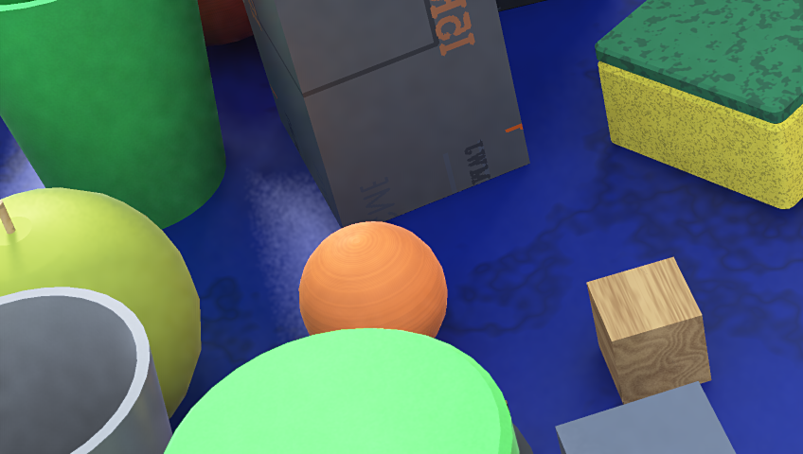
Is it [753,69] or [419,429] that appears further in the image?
[753,69]

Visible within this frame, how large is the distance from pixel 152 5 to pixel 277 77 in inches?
2.22

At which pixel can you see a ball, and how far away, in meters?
(373, 282), 0.516 meters

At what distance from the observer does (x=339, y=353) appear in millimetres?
384

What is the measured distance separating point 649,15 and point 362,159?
0.100 meters

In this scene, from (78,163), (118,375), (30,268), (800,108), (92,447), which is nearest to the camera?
(92,447)

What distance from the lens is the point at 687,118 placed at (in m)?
0.563

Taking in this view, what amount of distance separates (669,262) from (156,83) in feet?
0.564

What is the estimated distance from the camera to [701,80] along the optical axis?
0.551 metres

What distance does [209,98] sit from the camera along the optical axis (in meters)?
0.611

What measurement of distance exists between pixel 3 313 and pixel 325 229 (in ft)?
0.536

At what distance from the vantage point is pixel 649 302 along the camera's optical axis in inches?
19.92

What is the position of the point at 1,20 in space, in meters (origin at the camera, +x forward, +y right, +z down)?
(0.547, -0.117, -0.061)

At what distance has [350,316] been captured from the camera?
1.696 ft

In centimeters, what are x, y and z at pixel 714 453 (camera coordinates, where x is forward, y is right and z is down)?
(44.5, 7.5, 5.4)

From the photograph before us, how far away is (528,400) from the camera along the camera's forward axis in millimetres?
523

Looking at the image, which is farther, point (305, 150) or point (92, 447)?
point (305, 150)

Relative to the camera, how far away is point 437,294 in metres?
0.526
